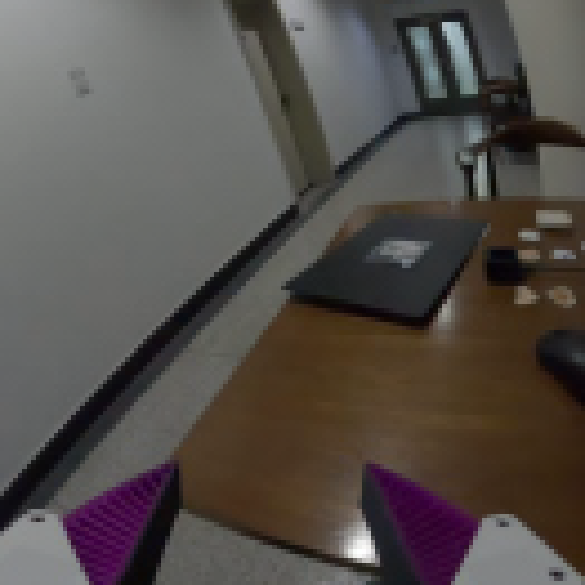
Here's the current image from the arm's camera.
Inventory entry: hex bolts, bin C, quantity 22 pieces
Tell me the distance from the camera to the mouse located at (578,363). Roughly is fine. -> Approx. 28 cm
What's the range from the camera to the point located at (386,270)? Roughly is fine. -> Approx. 56 cm
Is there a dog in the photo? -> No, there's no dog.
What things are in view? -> A wooden table, a flat black item, some small pale pieces, a chair, a wall, doors and two gripper fingers are in view.
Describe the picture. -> A gripper with purple pads is over a brown wooden table holding a flat black item and small objects, with a white wall and a hallway beyond.
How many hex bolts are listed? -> The entry lists 22 pieces.
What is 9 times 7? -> 9 times 7 is 63.
